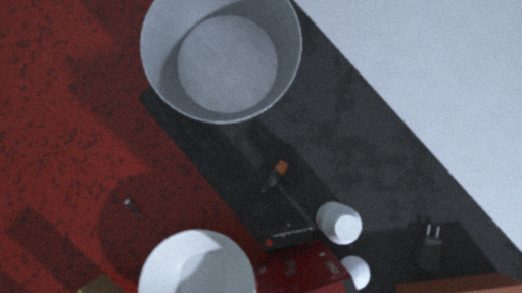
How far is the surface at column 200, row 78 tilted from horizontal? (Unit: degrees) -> 0 deg.
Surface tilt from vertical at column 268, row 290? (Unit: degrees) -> 0 deg.
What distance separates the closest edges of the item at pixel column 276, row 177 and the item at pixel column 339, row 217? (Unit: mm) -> 71 millimeters.
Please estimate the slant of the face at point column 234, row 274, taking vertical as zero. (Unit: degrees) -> 47 deg.
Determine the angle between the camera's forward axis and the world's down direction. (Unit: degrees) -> 3 deg.
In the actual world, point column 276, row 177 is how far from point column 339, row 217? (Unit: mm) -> 120 millimeters.
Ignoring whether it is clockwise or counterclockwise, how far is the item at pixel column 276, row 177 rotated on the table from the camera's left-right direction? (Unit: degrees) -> 52 deg.
